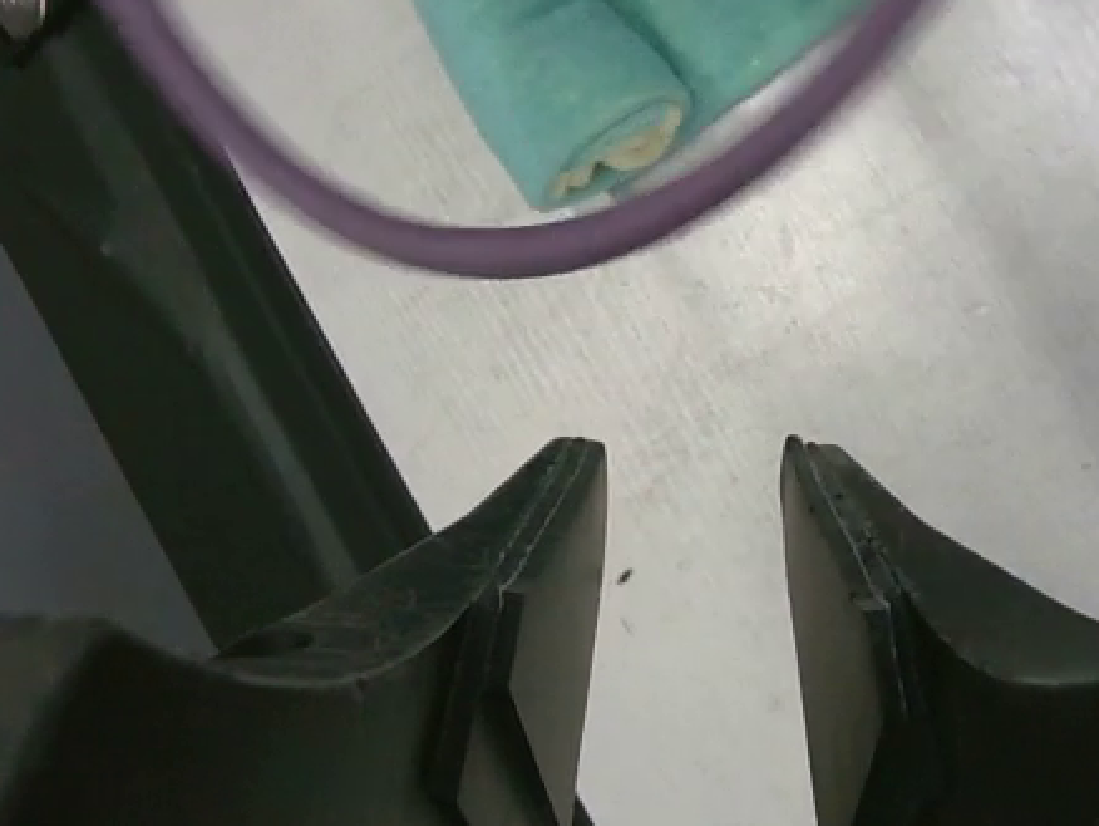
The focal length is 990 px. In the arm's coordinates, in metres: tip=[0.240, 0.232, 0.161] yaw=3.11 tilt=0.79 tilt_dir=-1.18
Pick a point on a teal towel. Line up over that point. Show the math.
Teal towel: pixel (595, 31)
Where the gripper would land: (887, 304)
Offset right in the picture ≈ -0.081 m
Offset up in the picture ≈ 0.078 m
Picture right, in the arm's axes = (cos(yaw), sin(yaw)) = (cos(3.11), sin(3.11)) = (-1.000, 0.032)
Picture up, in the arm's axes = (-sin(yaw), cos(yaw)) = (-0.032, -1.000)
Move = offset right × picture right + offset up × picture up = -0.081 × (-1.000, 0.032) + 0.078 × (-0.032, -1.000) = (0.079, -0.081) m
New position = tip + move = (0.240, 0.232) + (0.079, -0.081) = (0.319, 0.151) m
Length of the move = √(0.079² + (-0.081)²) = 0.113 m
Lined up before the move (within 0.02 m)? 0.113 ≥ 0.02, so no
